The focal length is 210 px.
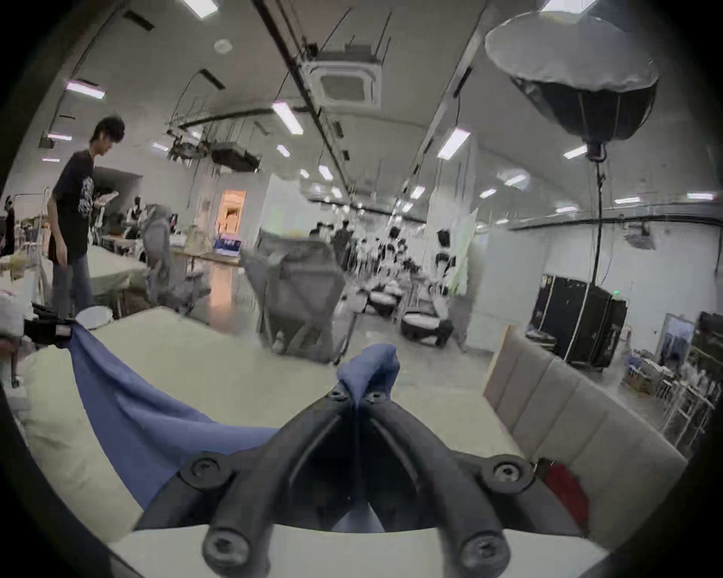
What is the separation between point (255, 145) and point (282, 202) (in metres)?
2.326

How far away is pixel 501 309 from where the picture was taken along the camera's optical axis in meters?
2.597

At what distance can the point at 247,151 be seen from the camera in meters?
5.402

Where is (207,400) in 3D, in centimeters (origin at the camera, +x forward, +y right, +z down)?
(53.1, -51.3, 37.0)

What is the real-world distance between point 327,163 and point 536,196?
7.318 meters

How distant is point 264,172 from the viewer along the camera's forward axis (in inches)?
231.77

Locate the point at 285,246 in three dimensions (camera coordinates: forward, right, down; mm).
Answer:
(772, -286, -164)

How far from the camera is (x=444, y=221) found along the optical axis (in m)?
5.346

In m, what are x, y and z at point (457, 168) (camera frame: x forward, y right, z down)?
(5.024, 2.705, -3.391)

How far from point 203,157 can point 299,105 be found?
4.439 metres

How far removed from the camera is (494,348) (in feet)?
8.771

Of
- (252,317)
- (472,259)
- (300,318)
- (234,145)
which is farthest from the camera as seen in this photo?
(234,145)

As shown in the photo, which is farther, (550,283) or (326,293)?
(550,283)

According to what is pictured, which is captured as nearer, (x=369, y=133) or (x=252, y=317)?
(x=252, y=317)

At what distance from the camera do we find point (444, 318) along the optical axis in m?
2.811

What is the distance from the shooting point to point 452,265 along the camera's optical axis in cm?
265.2

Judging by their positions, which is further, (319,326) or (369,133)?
(369,133)

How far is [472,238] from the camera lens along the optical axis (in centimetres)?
322.1

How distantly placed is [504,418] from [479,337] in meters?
2.319

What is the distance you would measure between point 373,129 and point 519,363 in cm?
687.1

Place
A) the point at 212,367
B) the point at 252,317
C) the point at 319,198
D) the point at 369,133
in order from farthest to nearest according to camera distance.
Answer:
the point at 319,198 → the point at 369,133 → the point at 252,317 → the point at 212,367

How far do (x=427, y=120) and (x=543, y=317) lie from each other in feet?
17.961

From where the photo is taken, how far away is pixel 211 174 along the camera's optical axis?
17.972 ft
